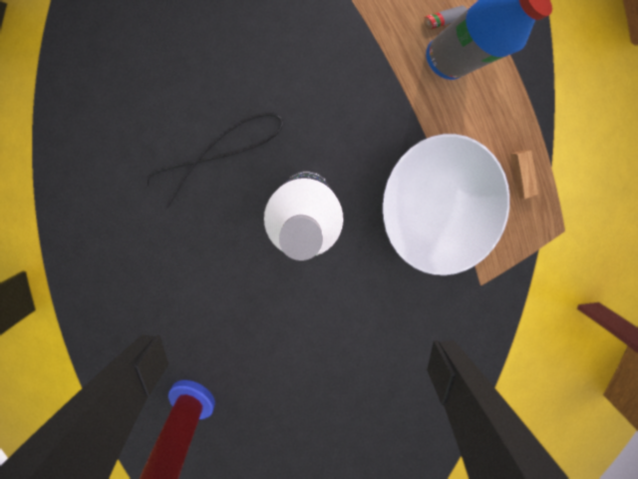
how far is the battery at pixel x=444, y=17 from the block at pixel x=524, y=174 in real life
In meters, please.
0.26
What distance separates the block at pixel x=524, y=174 from the camera? In meters, please.
0.40
Which is closer to where the photo was taken from, the bottle at pixel x=303, y=228 or the bowl at pixel x=446, y=204?
bottle
Tell me the distance from the viewpoint to the battery at pixel x=444, y=17. In meters, please.
0.33
In terms of distance to the camera, which is greater: pixel x=477, y=112 or pixel x=573, y=47?
pixel x=573, y=47
Check: pixel x=437, y=20 nearer than 0.1 m to camera?
No.
